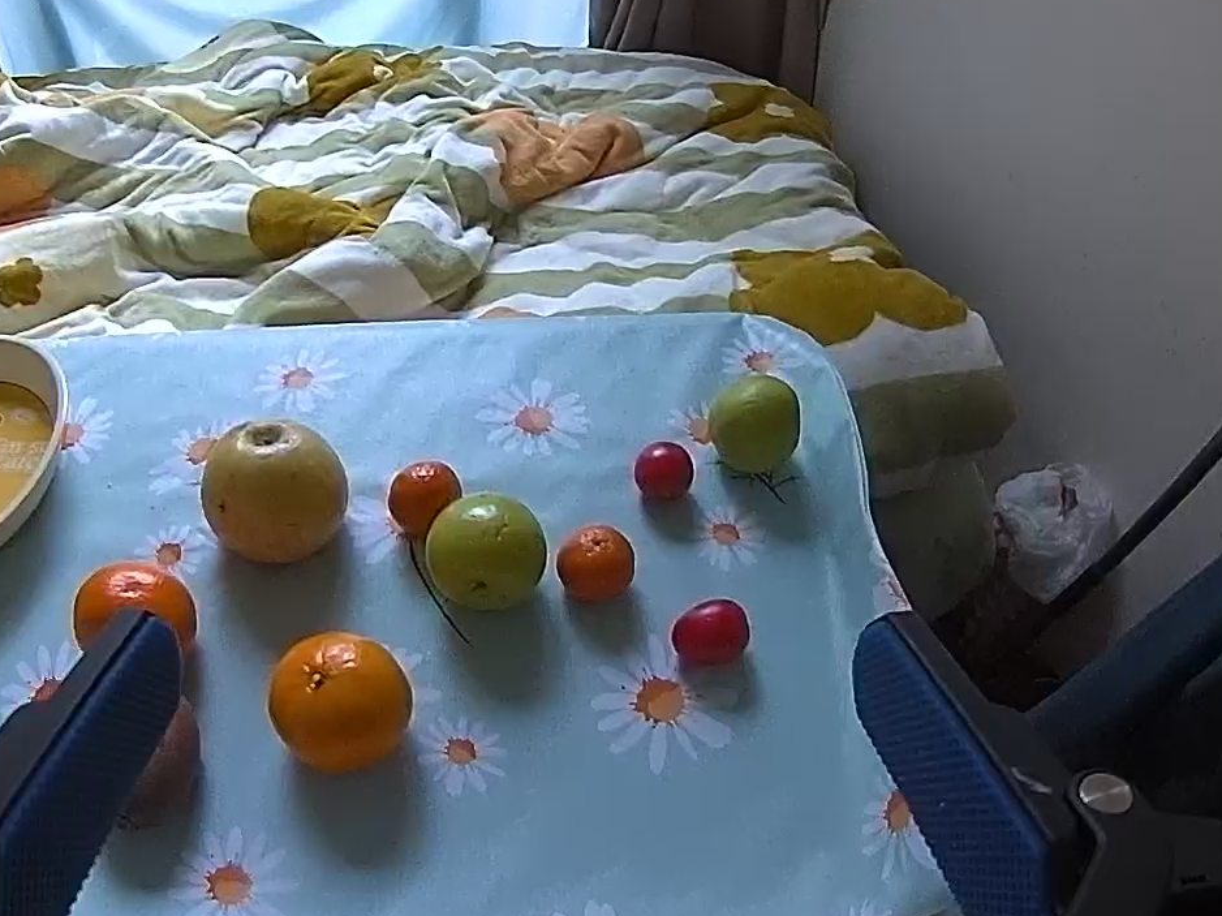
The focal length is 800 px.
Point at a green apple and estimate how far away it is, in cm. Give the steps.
Location: (483, 553)
Edges: (425, 551), (547, 551)
Span in the image = 547 − 425 = 122 px
True span ≈ 5.4 cm
Distance from the camera = focal length × true span / span in the image = 800 × 5.4 / 122 = 35.4 cm
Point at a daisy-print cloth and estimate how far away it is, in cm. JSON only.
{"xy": [599, 824], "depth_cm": 29.3}
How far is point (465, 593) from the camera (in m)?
0.350
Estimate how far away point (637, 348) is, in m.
0.504
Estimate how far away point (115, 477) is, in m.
0.424
